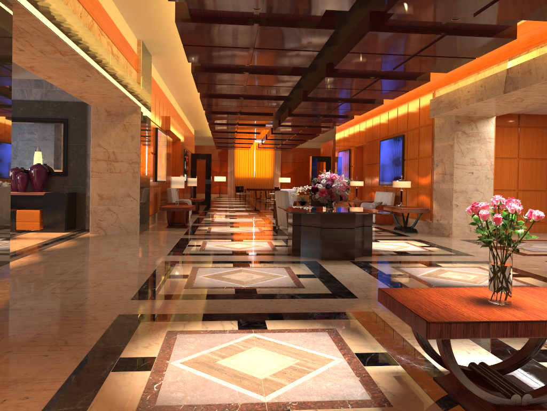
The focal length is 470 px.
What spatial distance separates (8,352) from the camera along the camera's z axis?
319 cm

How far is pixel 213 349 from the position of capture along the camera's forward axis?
333 centimetres

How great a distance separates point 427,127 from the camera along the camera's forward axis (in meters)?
11.9

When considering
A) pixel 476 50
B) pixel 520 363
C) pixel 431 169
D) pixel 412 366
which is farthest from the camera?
pixel 431 169

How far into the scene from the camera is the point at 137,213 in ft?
33.5

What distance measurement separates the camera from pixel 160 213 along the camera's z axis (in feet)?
46.6

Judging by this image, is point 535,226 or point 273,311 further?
point 535,226

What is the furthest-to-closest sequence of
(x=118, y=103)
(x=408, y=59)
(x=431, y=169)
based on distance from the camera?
(x=431, y=169)
(x=118, y=103)
(x=408, y=59)

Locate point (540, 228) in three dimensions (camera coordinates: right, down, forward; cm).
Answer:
(677, 106, 1201)

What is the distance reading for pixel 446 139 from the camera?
1095 cm

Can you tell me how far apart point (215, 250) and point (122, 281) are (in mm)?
2739

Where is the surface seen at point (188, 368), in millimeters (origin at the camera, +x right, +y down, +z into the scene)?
(-535, 1145, 2975)

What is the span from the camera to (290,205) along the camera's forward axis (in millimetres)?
12380

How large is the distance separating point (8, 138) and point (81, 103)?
24.1ft

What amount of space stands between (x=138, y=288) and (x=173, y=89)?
11430mm

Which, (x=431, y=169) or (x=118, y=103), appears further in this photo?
(x=431, y=169)

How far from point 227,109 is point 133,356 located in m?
11.2

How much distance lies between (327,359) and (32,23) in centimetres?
426

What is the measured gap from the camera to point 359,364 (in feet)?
10.2

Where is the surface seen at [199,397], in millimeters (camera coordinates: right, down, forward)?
(-405, 1151, 2588)

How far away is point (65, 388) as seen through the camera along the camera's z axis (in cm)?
267

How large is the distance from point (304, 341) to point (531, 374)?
4.91 ft

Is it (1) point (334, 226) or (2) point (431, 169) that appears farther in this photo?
(2) point (431, 169)
